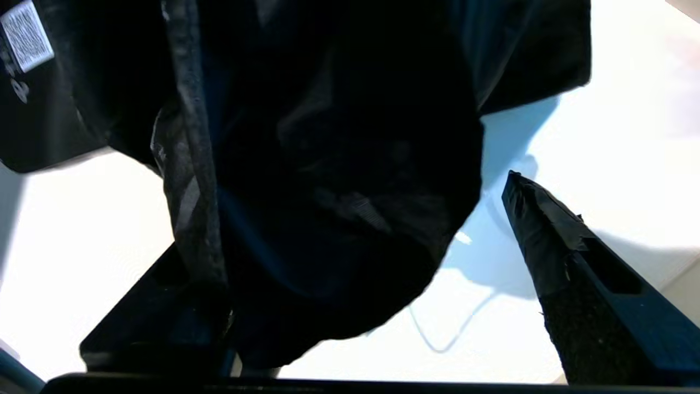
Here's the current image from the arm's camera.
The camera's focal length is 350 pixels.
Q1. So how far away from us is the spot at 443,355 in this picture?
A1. 32.3 cm

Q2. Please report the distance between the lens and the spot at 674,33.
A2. 22.9 cm

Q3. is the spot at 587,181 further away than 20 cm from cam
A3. yes

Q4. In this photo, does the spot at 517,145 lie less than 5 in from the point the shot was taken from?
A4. no

